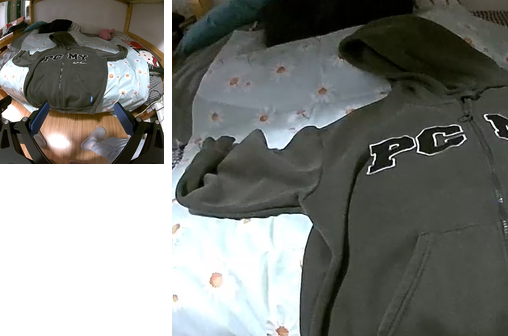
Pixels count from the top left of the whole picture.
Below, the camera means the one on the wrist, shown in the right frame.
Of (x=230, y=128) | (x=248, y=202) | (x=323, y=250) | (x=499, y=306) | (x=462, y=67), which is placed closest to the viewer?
(x=499, y=306)

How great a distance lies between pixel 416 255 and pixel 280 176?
0.26m

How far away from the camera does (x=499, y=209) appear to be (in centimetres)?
42.1

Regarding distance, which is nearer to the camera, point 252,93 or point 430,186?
point 430,186

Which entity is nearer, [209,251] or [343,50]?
[209,251]

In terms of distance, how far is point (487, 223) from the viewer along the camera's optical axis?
1.362ft

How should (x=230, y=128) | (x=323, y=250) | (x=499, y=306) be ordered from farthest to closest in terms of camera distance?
(x=230, y=128) > (x=323, y=250) > (x=499, y=306)

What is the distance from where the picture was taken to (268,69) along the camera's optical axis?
91.9 centimetres

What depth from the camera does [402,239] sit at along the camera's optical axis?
439mm

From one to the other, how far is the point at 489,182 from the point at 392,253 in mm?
155

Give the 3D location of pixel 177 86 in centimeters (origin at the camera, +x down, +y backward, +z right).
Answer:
(-25.4, -100.0, -47.5)

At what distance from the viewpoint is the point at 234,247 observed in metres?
0.53

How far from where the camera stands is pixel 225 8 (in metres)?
1.21

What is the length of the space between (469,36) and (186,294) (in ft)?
2.66

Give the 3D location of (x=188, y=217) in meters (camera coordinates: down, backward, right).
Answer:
(0.068, -0.608, -0.263)

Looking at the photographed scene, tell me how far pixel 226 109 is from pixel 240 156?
0.30 metres

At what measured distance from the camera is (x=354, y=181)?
0.54 m

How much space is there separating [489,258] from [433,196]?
0.365 ft

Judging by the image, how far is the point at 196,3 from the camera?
1.49 meters

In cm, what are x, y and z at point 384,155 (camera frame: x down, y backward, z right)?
(-1.9, -57.8, 6.7)

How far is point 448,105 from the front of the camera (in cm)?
65.6

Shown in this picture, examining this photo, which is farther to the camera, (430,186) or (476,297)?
(430,186)

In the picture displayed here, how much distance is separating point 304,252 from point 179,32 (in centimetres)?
137.9
